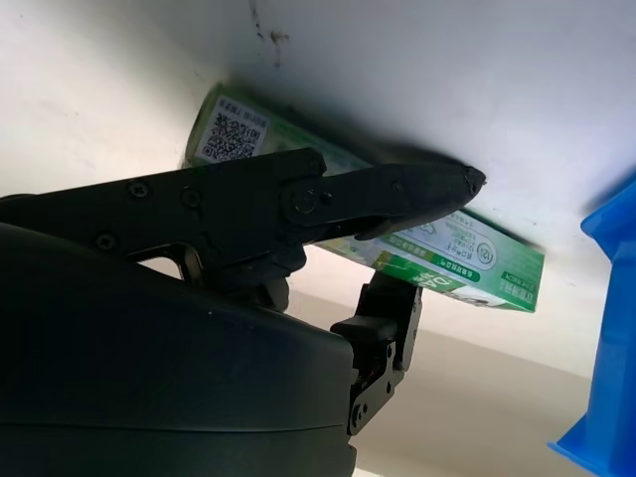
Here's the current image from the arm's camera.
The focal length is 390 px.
<question>Looking at this photo, what's the depth of point (171, 191) in m? Round it. Number only.</question>
<answer>0.07</answer>
<question>camera to point (104, 228) longer than camera to point (312, 17)? Reply YES or NO.</question>
<answer>NO</answer>
<question>Tell me how far into the scene point (593, 57) sits, measured from the camera. Answer in m. Round it. Number only.</question>
<answer>0.08</answer>
<question>point (497, 39) or point (498, 276) nearer to camera</question>
<answer>point (497, 39)</answer>
<question>what is distance of point (173, 184) to the camera
Answer in m. Round it. Number only.</question>
<answer>0.08</answer>
<question>How far does point (593, 57) sit from point (312, 17) in m? Round it. Number only.</question>
<answer>0.06</answer>
<question>how far between point (171, 191) and point (498, 276)
Answer in m. Round it. Number only.</question>
<answer>0.13</answer>
